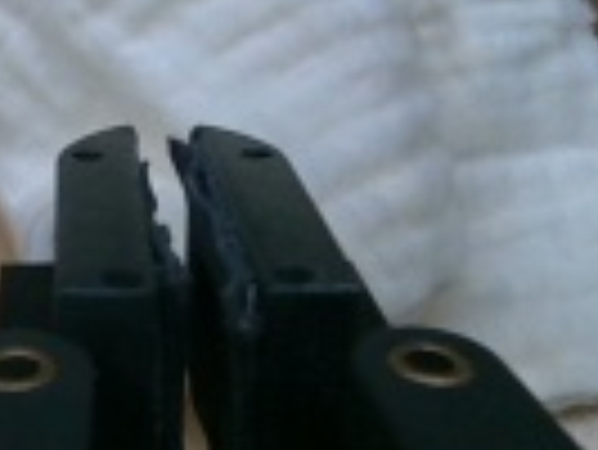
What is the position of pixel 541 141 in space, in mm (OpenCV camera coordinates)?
(37, -14, 166)

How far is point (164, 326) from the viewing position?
78 millimetres

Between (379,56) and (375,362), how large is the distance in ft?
0.246

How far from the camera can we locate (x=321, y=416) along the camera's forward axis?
76 millimetres

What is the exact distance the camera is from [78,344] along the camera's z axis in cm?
7.3

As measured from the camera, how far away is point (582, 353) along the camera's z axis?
154mm

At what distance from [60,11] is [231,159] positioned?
0.207 ft

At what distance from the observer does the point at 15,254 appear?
155mm

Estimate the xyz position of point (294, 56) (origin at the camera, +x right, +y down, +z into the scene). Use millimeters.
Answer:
(-1, -23, 137)

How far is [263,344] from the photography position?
0.074 meters

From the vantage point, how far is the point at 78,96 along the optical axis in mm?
140

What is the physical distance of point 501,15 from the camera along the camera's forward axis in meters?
0.166

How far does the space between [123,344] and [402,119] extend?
7.2cm

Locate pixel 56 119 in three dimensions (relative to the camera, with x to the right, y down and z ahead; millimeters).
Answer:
(-35, -15, 139)

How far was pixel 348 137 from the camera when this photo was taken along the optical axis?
132 millimetres

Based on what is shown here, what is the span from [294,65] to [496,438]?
0.261ft
